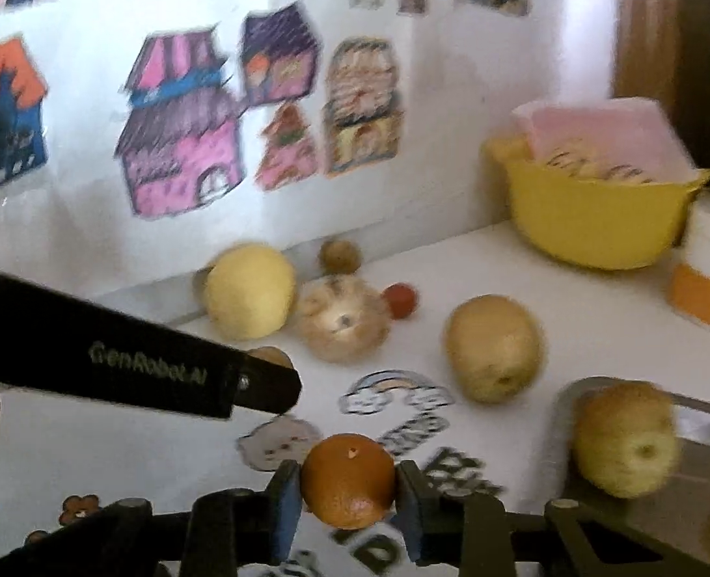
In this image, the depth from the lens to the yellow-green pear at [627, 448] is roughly 167 millimeters.
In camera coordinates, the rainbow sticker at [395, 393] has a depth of 260 millimeters.
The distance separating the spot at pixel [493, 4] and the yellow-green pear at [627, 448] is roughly 417 millimeters.
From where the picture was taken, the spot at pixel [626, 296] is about 381 millimeters away.
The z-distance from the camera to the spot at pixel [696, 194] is 346 millimeters.
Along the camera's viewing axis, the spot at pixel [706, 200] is 334 millimeters out.
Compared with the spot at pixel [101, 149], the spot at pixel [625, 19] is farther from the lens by 188 millimeters.
